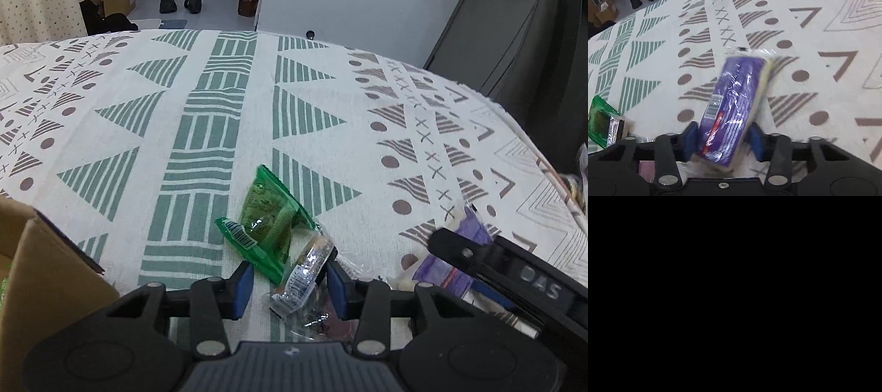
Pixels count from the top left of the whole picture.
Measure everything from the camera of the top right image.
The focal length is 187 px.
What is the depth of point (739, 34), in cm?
23.3
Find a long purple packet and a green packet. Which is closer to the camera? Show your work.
Long purple packet: pixel (736, 97), depth ≈ 14.0 cm
Green packet: pixel (599, 119), depth ≈ 18.1 cm
Depths: 14.0 < 18.1
Answer: long purple packet
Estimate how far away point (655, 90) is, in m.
0.222
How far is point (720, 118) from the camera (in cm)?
13.2
